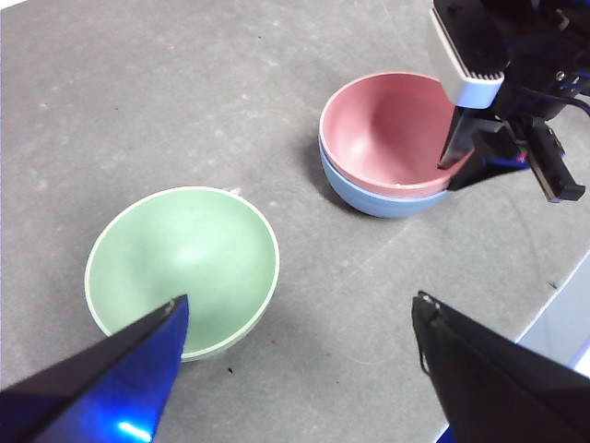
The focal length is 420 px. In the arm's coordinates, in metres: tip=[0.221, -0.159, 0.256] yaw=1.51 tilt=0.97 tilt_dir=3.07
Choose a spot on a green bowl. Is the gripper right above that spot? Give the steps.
Green bowl: at (197, 242)
Where the gripper would land: (296, 434)
Gap right in the image ≈ -0.096 m
Gap up in the image ≈ 0.160 m
Image right, in the arm's axes = (cos(yaw), sin(yaw)) = (cos(1.51), sin(1.51)) = (0.061, 0.998)
Image up, in the arm's axes = (-sin(yaw), cos(yaw)) = (-0.998, 0.061)
Move = gap right × image right + gap up × image up = -0.096 × (0.061, 0.998) + 0.160 × (-0.998, 0.061) = (-0.166, -0.086) m
New position = tip + move = (0.221, -0.159) + (-0.166, -0.086) = (0.055, -0.245) m
Length of the move = √((-0.166)² + (-0.086)²) = 0.187 m
Lined up (within 0.02 m)? 0.187 ≥ 0.02, so no
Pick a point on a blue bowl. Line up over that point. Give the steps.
Blue bowl: at (371, 203)
Where the gripper would land: (296, 434)
Gap right in the image ≈ 0.070 m
Gap up in the image ≈ 0.186 m
Image right, in the arm's axes = (cos(yaw), sin(yaw)) = (cos(1.51), sin(1.51)) = (0.061, 0.998)
Image up, in the arm's axes = (-sin(yaw), cos(yaw)) = (-0.998, 0.061)
Move = gap right × image right + gap up × image up = 0.070 × (0.061, 0.998) + 0.186 × (-0.998, 0.061) = (-0.181, 0.081) m
New position = tip + move = (0.221, -0.159) + (-0.181, 0.081) = (0.040, -0.078) m
Length of the move = √((-0.181)² + 0.081²) = 0.198 m
Lined up to begin with (within 0.02 m)? 0.198 ≥ 0.02, so no
